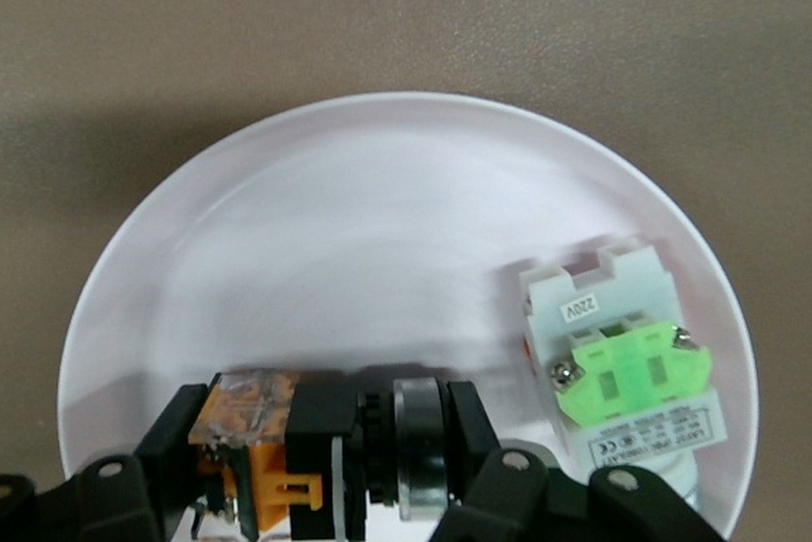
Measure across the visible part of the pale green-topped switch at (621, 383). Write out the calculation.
True size ≈ 3.9 cm
Opposite edges: (556, 406), (711, 352)
Size in pixels = sqrt((711 - 556)^2 + (406 - 352)^2) = 164 px
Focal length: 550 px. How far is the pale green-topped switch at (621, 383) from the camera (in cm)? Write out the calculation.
Depth = focal length * true size / size in pixels = 550 * 3.9 / 164 = 13.1 cm
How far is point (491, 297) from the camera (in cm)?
15.4
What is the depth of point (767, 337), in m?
0.159
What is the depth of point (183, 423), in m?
0.133
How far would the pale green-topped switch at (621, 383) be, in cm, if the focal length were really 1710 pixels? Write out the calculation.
Depth = focal length * true size / size in pixels = 1710 * 3.9 / 164 = 40.7 cm
